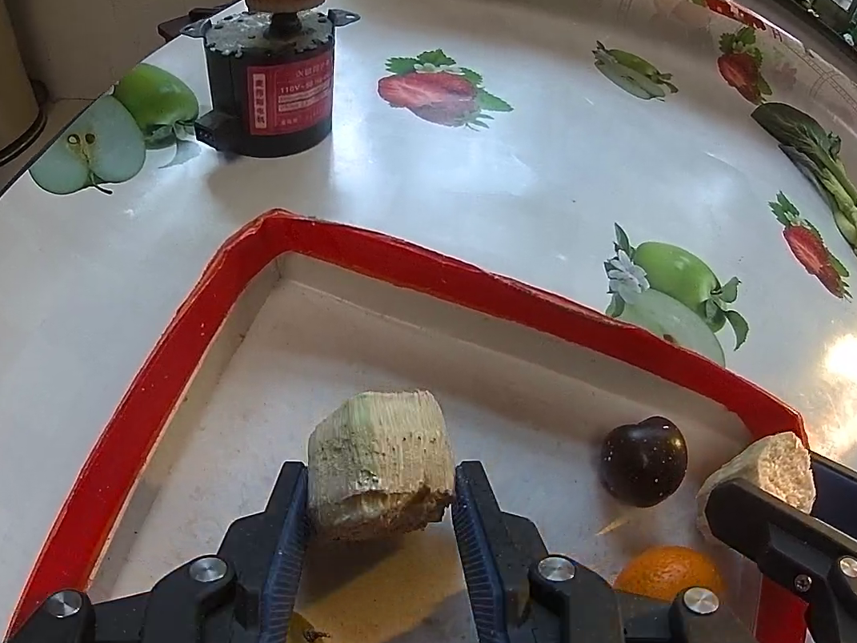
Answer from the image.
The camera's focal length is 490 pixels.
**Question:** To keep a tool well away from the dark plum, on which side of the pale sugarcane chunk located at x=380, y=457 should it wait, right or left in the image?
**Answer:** left

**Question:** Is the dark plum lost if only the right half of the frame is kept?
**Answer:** no

